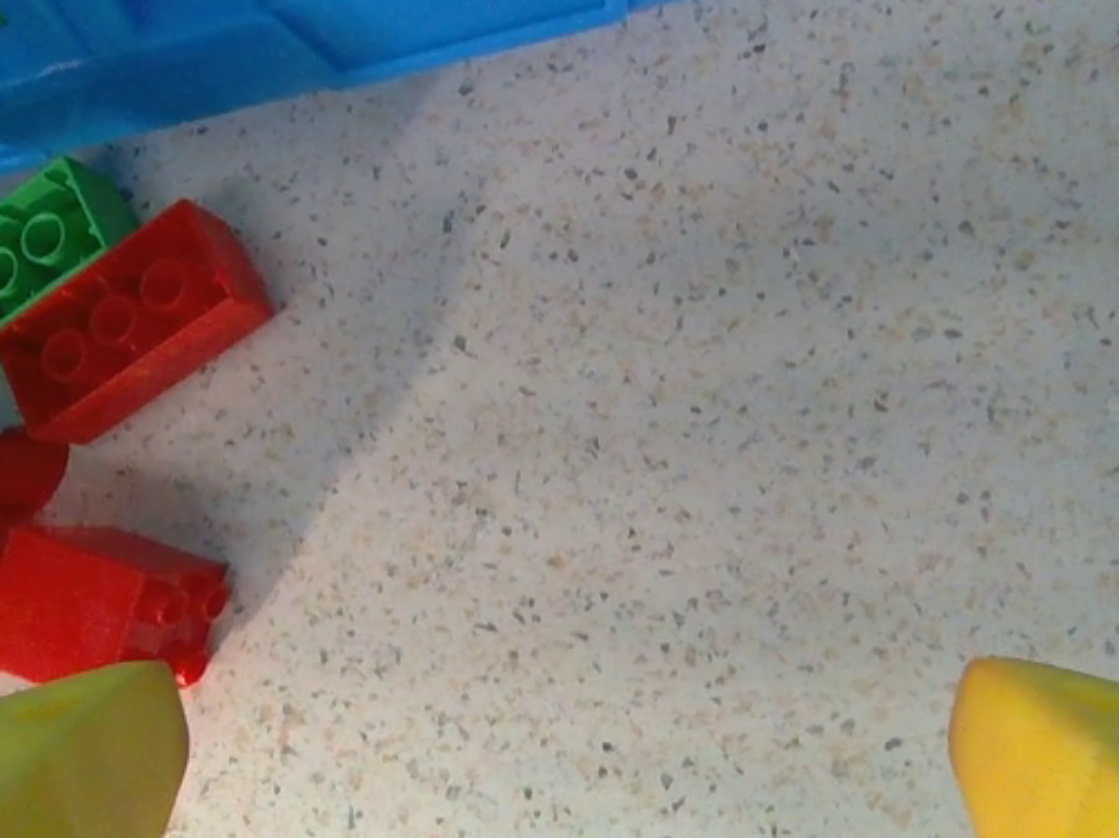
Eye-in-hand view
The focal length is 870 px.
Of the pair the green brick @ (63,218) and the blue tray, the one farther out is the green brick.
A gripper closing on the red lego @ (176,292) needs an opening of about 36 millimetres.
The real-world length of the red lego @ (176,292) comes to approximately 67 millimetres.
